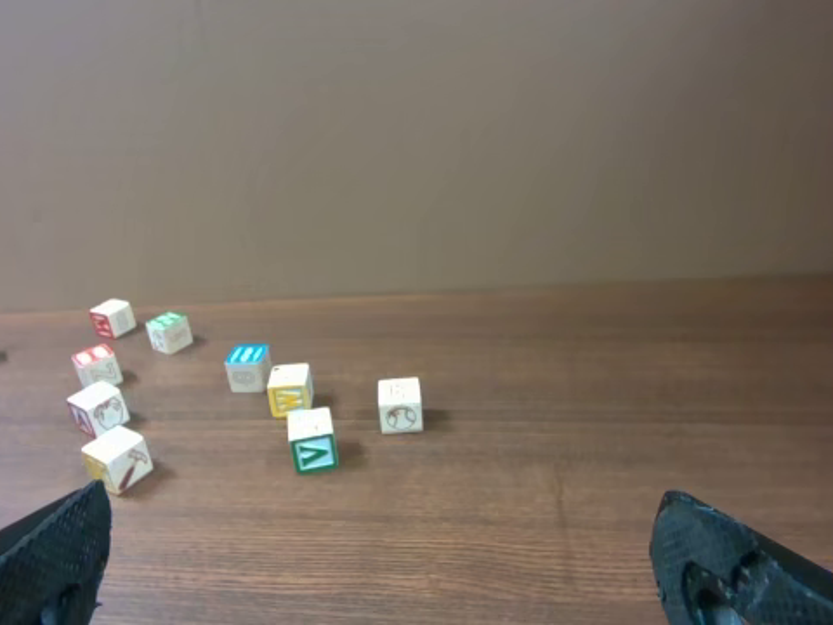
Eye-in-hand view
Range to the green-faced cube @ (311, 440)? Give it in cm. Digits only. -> 37
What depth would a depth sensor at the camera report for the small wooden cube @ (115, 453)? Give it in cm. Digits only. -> 37
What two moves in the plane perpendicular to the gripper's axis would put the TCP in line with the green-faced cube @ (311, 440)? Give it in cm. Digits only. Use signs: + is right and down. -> [-5, 16]
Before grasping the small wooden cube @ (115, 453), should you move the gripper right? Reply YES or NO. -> NO
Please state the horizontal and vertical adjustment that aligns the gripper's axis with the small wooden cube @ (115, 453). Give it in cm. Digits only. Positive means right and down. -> [-18, 17]
